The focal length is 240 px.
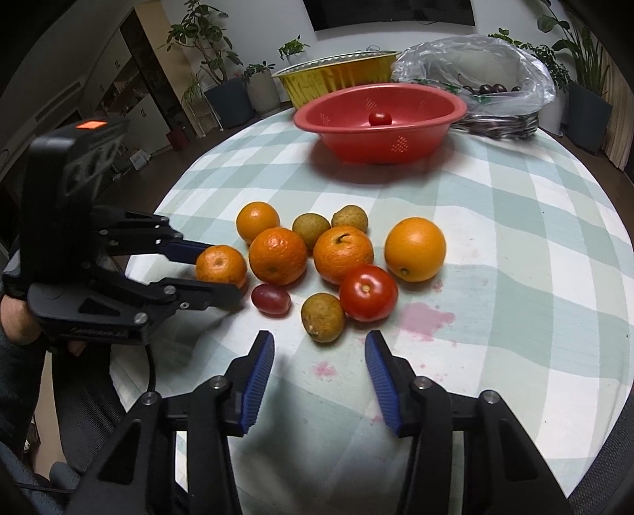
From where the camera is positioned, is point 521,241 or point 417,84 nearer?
point 521,241

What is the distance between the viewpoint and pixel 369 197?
20.0 centimetres

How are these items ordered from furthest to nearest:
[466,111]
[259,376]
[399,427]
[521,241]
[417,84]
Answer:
1. [417,84]
2. [466,111]
3. [521,241]
4. [259,376]
5. [399,427]

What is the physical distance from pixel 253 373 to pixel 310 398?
0.052m

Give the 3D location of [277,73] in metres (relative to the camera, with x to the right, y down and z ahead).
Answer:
(-0.075, -0.383, 0.340)

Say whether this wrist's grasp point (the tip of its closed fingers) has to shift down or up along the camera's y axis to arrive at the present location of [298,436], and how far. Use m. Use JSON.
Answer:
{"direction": "down", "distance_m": 0.049}

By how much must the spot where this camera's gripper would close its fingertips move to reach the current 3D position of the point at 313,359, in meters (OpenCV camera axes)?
(-0.004, 0.011, 0.004)

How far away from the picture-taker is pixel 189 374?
0.146 meters

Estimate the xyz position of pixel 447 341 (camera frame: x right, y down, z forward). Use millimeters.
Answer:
(72, 36, 117)

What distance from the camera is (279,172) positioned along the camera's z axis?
0.881ft

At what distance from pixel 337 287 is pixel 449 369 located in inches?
3.40

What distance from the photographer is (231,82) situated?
164.1 cm

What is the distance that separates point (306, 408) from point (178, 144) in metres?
3.257

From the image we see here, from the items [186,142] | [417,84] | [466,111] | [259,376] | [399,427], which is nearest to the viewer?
[399,427]

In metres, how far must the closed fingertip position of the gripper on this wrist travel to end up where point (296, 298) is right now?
0.041

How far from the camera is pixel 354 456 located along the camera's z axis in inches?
3.75

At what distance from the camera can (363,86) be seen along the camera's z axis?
26.4 cm

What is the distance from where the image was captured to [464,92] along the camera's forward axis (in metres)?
0.185

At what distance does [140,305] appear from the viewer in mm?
108

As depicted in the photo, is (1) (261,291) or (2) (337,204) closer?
(1) (261,291)

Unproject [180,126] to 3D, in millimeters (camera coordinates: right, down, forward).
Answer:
(-1716, -1867, 2264)

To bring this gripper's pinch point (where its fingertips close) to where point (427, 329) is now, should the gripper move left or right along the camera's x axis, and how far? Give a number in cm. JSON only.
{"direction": "right", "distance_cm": 6.1}

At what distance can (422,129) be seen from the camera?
165 millimetres

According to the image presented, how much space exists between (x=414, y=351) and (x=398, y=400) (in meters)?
0.056

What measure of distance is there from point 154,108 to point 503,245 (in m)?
3.774

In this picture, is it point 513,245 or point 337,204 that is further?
point 337,204

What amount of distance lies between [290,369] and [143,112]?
400.3cm
